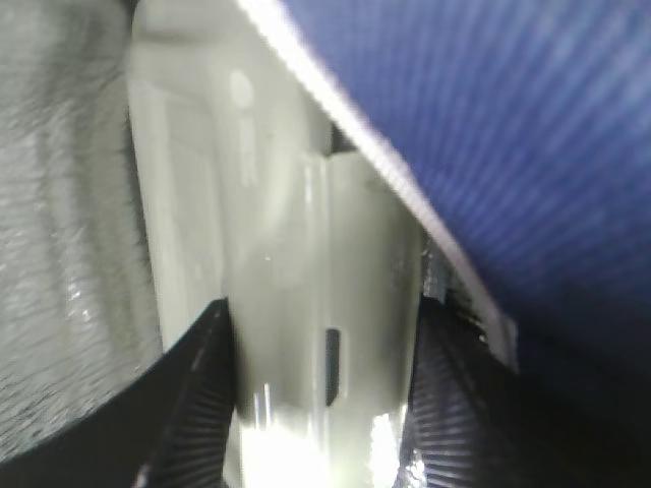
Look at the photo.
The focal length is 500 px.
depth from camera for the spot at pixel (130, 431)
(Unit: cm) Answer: 6.8 centimetres
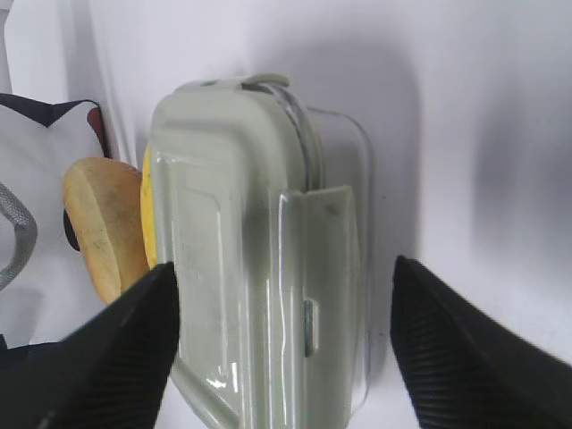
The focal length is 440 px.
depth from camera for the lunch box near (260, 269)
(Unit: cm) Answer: 14.2 centimetres
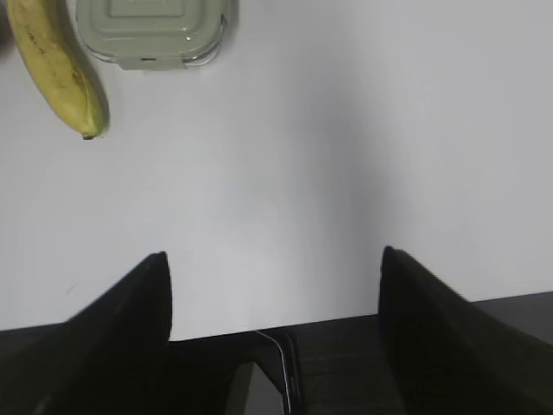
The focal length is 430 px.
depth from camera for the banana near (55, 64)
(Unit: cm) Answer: 31.7 centimetres
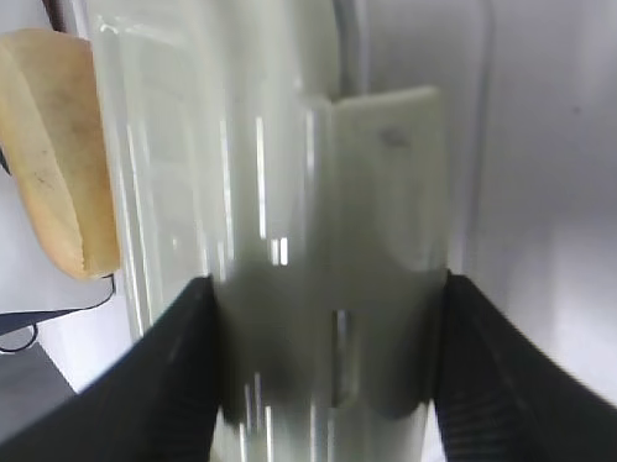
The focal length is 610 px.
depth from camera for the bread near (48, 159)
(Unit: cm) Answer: 25.3 centimetres
